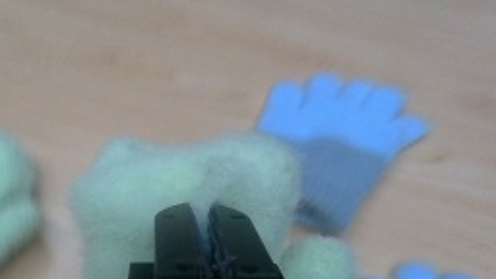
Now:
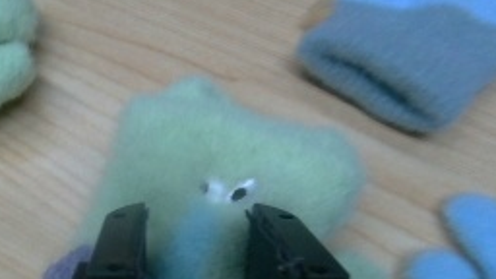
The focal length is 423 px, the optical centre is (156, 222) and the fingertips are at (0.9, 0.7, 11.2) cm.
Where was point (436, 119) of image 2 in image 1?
[337, 225]
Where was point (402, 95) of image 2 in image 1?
[311, 210]
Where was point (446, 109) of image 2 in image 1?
[343, 217]
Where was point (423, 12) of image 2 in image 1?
[315, 146]
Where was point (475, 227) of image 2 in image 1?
out of view
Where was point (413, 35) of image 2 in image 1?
[312, 166]
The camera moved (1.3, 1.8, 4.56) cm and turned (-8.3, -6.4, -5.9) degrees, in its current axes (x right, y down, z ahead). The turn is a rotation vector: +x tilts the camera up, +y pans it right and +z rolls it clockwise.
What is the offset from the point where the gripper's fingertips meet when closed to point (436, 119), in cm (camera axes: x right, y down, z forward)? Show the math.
In image 1: (337, 225)
Lens distortion: small
Corrected for the turn = (337, 225) rotated by (8.3, 6.4, 5.9) degrees = (399, 184)
Disparity in y = 184 - 119 = 65 px
Pixels from centre = 184 - 222 = -38 px
Depth = (focal length · move down - pixels from centre · move ahead) / disparity = (423 · 1.8 - (-38) · 4.56) / 65 = (761.4 - (-173.28)) / 65 = 934.68 / 65 = 14.4 cm
Right of the camera ≈ 9.7 cm
Down from the camera ≈ -3.6 cm
From the fingertips = (right, down, depth) - fingertips = (9.7, -3.6, 14.4) - (0.9, 0.7, 11.2) = (8.8, -4.3, 3.2) cm
Between the fingers? no
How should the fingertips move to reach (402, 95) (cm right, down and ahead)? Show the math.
In image 1: (311, 210)
Lens distortion: small
Corrected for the turn = (311, 210) rotated by (8.3, 6.4, 5.9) degrees = (373, 166)
Disparity in y = 166 - 95 = 71 px
Pixels from centre = 166 - 222 = -56 px
Depth = (focal length · move down - pixels from centre · move ahead) / disparity = (423 · 1.8 - (-56) · 4.56) / 71 = (761.4 - (-255.36)) / 71 = 1016.76 / 71 = 14.3 cm
Right of the camera = (x - centre x) · depth / focal length = (402 - 156) · 14.3 / 423 = 8.3 cm
Down from the camera = (y - centre y) · depth / focal length = (95 - 222) · 14.3 / 423 = -4.3 cm
From the fingertips = (right, down, depth) - fingertips = (8.3, -4.3, 14.3) - (0.9, 0.7, 11.2) = (7.4, -5.0, 3.1) cm
Between the fingers? no
